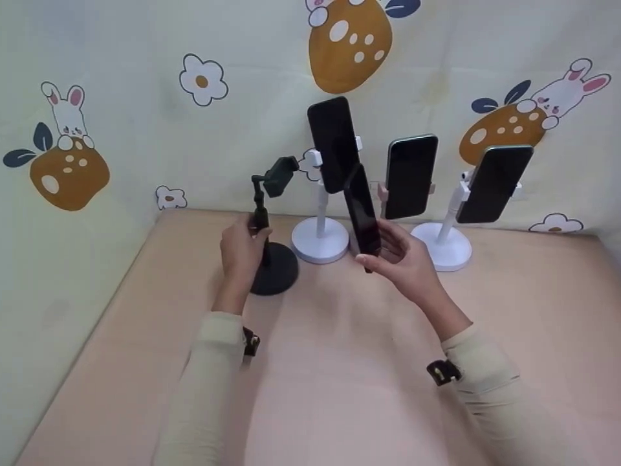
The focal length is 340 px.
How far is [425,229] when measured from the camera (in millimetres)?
766

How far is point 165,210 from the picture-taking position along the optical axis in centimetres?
82.4

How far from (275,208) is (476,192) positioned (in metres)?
0.434

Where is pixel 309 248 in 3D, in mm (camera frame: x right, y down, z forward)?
(-3, 33, 719)

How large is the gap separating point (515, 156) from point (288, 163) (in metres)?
0.330

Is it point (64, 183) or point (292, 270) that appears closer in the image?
point (64, 183)

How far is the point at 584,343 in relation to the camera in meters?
0.596

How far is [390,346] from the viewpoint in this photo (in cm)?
59.1

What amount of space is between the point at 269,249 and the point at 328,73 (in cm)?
36.2

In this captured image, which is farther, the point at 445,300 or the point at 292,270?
the point at 292,270

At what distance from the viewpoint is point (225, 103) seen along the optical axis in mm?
599

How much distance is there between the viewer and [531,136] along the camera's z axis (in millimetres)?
598

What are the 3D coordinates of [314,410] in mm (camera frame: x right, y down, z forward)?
(6, 270, 518)

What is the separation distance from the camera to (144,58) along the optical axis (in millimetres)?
551

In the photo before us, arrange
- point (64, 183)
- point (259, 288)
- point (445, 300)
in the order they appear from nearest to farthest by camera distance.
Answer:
point (445, 300), point (64, 183), point (259, 288)

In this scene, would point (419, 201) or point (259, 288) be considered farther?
point (259, 288)

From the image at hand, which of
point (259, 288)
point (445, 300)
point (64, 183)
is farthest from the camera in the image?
point (259, 288)

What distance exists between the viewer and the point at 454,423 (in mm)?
505

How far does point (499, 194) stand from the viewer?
54.9cm

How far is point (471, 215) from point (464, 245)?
17.7 centimetres

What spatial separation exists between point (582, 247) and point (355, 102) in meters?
0.600

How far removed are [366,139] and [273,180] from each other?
18.9cm

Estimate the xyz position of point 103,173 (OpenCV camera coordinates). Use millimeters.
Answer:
(-367, -106, 575)
